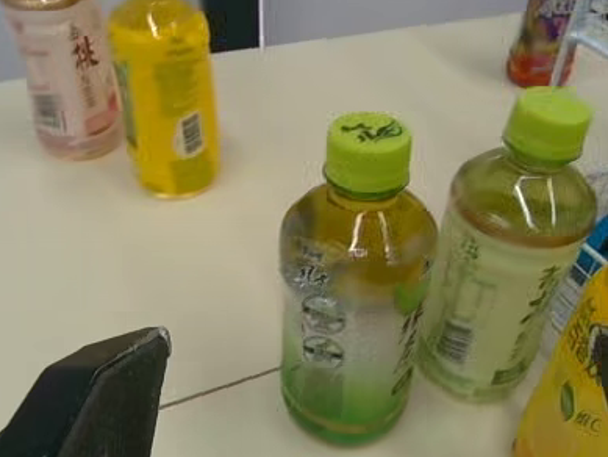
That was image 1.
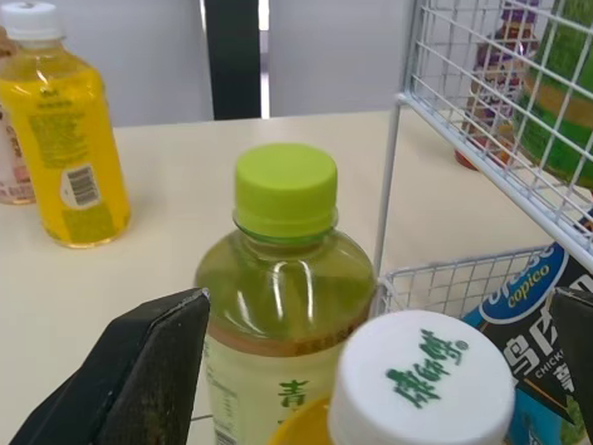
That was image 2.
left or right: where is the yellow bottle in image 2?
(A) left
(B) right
A

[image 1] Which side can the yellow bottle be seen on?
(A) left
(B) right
A

